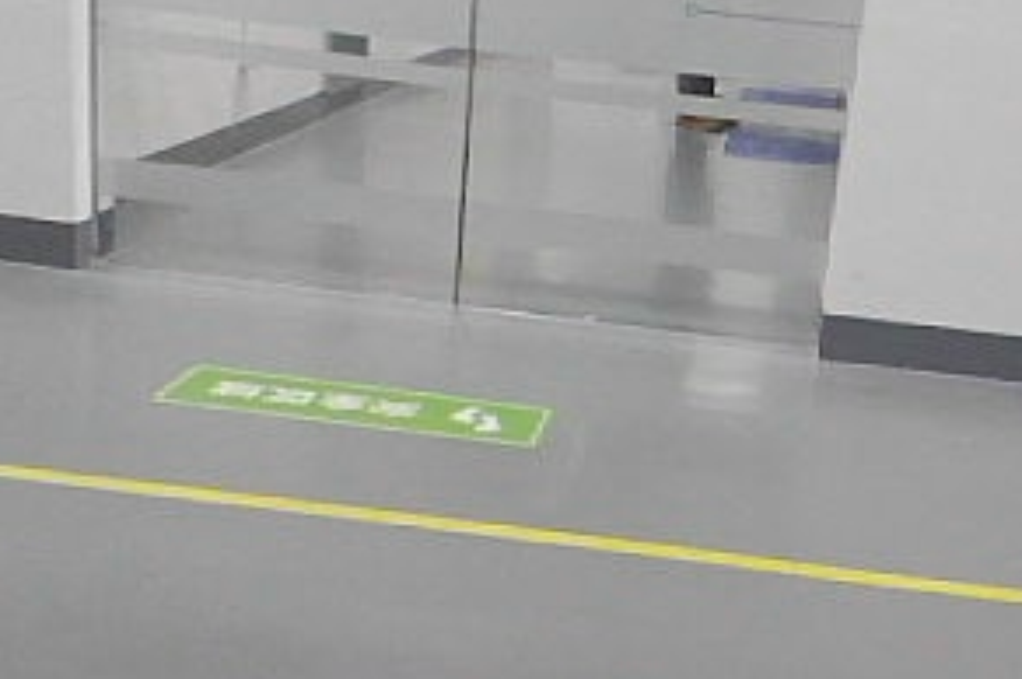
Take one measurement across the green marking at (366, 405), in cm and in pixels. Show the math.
Actual size: about 75.0 cm
Endpoints: (171, 381), (543, 427)
Apparent size = sqrt((543 - 171)^2 + (427 - 381)^2) = 375 px
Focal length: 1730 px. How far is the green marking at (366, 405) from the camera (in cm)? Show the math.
Depth = focal length * actual size / apparent size = 1730 * 75.0 / 375 = 346.0 cm
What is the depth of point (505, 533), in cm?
284.4
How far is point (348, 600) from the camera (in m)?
2.54
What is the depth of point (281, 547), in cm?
269.9
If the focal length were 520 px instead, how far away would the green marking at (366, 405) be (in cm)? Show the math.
Depth = focal length * actual size / apparent size = 520 * 75.0 / 375 = 104.0 cm
